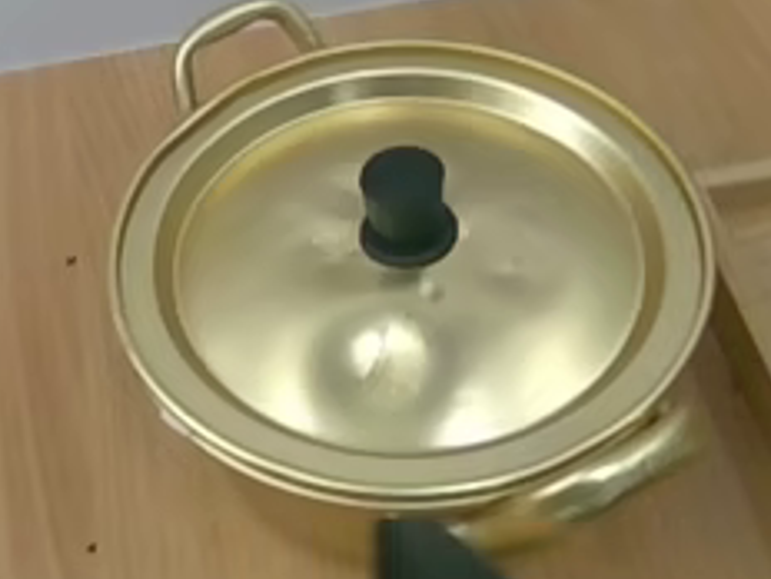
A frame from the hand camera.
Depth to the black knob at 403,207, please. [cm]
34.7 centimetres
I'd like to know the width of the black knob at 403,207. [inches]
1.0 inches
